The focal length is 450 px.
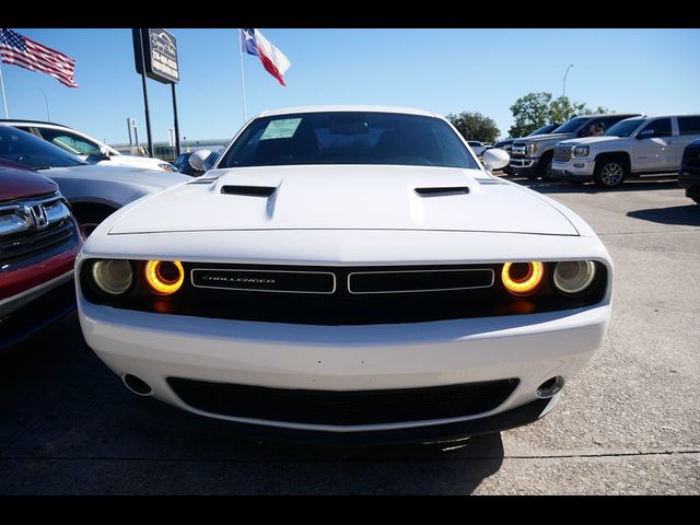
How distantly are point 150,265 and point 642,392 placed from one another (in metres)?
2.21

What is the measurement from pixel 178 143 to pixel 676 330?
22.6m

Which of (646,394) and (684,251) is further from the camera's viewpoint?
(684,251)

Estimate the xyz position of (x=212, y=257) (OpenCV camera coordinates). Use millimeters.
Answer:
(-409, -15, 1337)

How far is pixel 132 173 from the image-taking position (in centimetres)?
374

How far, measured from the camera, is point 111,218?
1649mm

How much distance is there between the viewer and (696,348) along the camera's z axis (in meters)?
2.56

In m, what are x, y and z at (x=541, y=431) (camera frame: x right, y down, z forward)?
(0.79, 0.70, 1.85)

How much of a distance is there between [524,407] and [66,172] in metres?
3.67

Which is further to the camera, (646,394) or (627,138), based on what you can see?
(627,138)

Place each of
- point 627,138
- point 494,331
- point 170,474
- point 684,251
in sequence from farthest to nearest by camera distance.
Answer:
point 627,138, point 684,251, point 170,474, point 494,331

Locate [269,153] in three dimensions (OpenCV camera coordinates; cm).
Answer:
(-48, -65, 268)

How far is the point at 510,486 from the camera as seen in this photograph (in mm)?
1551

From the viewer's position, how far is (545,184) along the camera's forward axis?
42.2 ft

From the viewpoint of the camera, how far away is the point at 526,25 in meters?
3.20

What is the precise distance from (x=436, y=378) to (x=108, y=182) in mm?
3085

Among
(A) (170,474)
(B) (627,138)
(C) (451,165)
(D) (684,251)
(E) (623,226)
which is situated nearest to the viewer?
(A) (170,474)

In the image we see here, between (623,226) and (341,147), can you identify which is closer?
(341,147)

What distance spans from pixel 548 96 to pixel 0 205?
7120 cm

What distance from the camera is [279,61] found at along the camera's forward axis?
71.1ft

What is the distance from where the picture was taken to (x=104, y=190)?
11.0 feet

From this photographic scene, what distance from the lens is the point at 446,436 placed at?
138 centimetres

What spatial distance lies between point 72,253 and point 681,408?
3.06 m
